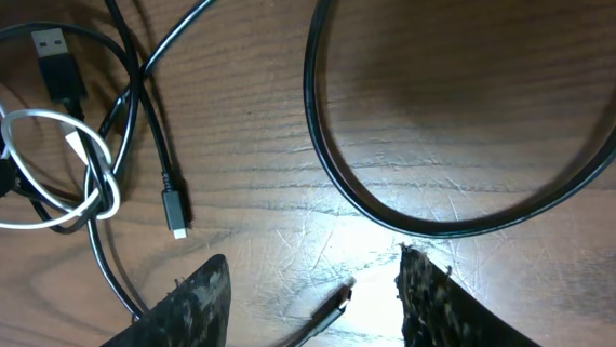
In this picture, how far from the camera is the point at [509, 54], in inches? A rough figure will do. 5in.
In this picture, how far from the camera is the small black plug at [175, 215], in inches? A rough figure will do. 7in.
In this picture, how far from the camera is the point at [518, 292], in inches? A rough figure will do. 6in.
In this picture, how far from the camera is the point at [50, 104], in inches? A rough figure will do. 8in.
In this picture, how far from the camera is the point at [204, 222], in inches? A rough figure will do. 7in.
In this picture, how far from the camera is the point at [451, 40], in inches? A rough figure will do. 5in.
